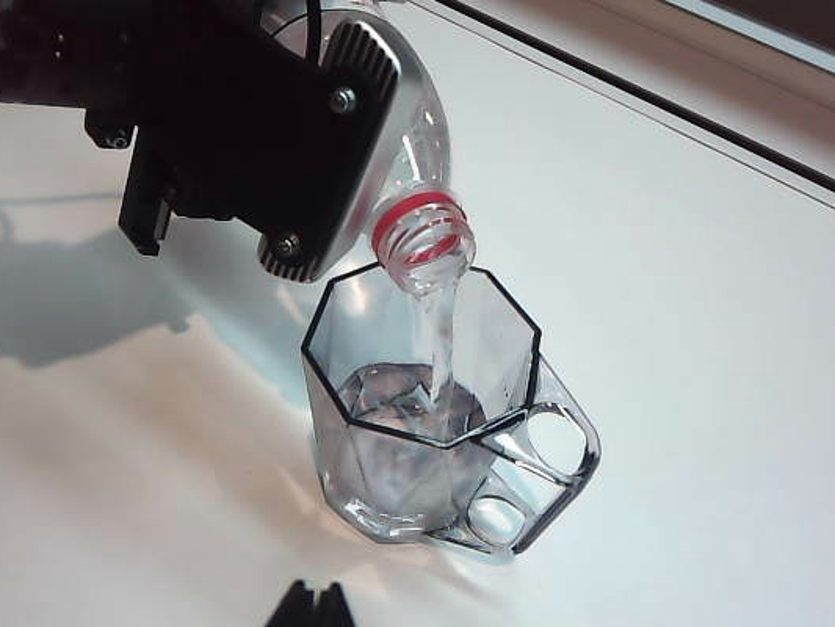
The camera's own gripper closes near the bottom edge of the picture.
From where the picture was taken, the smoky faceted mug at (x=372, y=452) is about 23.1 centimetres away.
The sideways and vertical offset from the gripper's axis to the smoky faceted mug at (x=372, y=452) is 0.2 centimetres to the right and 7.1 centimetres down.
